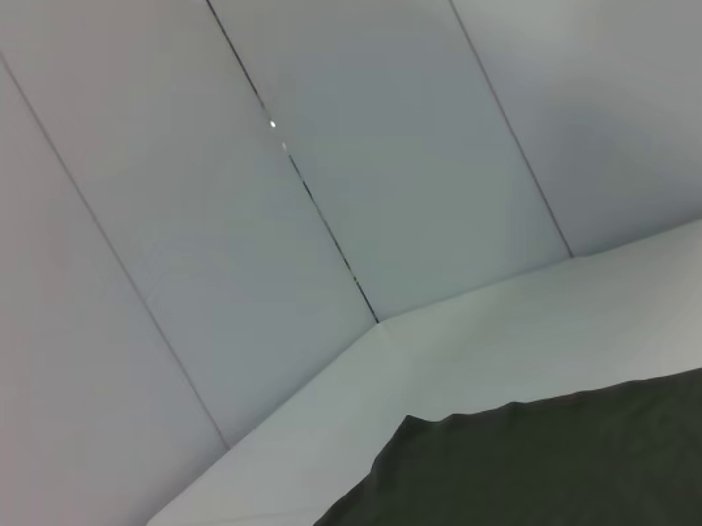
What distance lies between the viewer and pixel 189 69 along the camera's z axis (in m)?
1.287

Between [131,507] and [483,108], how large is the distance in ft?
2.394

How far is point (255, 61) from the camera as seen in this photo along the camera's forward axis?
1.337 metres

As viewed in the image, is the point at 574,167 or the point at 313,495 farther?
the point at 574,167

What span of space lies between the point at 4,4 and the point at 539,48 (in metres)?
0.722

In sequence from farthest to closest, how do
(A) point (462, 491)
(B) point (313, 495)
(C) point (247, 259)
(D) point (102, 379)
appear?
(C) point (247, 259), (D) point (102, 379), (B) point (313, 495), (A) point (462, 491)

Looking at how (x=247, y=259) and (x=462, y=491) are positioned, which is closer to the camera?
(x=462, y=491)

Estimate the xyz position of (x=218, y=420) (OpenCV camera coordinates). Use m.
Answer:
(-0.197, 0.235, 1.172)

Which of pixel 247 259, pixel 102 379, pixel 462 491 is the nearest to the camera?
pixel 462 491

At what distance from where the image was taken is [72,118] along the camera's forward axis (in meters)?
1.126

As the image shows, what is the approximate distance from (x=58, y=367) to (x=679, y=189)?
2.742 feet

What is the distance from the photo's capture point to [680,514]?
1.519 ft

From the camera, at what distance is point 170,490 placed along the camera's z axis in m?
1.085

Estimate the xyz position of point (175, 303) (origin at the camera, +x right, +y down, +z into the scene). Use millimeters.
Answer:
(-260, 60, 1171)

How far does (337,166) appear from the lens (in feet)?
4.381

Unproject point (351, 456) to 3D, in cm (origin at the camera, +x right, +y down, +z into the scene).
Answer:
(0.1, 20.9, 84.9)

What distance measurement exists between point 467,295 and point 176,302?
46.4 cm

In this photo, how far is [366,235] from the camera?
53.96 inches

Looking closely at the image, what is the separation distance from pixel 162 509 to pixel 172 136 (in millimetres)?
558

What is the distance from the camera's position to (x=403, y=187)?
1.278 metres

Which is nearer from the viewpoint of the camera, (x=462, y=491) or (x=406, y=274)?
(x=462, y=491)

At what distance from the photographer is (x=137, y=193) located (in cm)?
117.1

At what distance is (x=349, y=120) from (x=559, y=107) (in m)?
0.349
